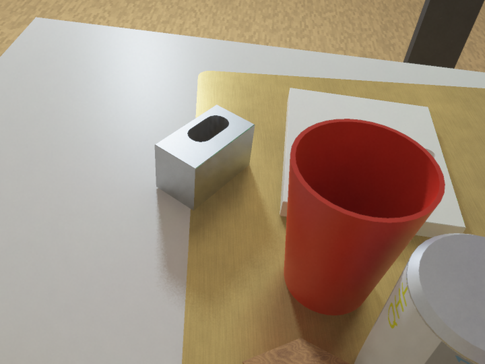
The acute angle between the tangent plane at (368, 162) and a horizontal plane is 83 degrees.
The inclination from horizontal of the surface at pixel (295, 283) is 83 degrees.
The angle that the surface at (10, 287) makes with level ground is 0 degrees.
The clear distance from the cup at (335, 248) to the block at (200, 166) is 3 inches.
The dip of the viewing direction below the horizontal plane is 43 degrees.
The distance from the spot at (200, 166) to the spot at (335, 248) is 5 inches.
